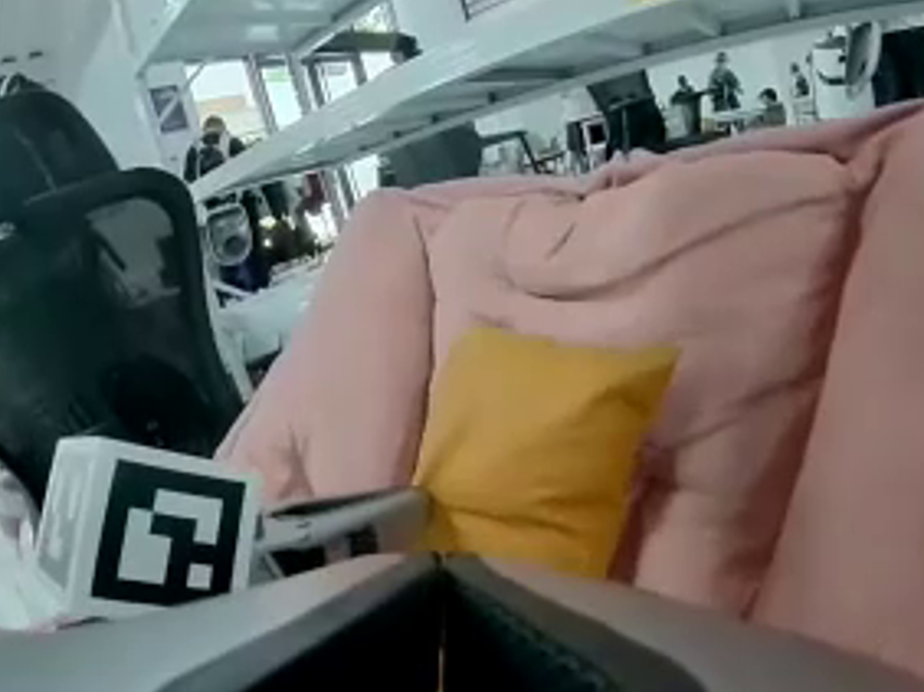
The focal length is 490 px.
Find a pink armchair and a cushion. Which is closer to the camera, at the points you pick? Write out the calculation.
Pink armchair: at (902, 441), depth ≈ 16.5 cm
Cushion: at (532, 434), depth ≈ 27.3 cm
Comparison: 16.5 < 27.3
Answer: pink armchair
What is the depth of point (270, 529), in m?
0.211
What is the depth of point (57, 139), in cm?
53.4
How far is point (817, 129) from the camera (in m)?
0.257
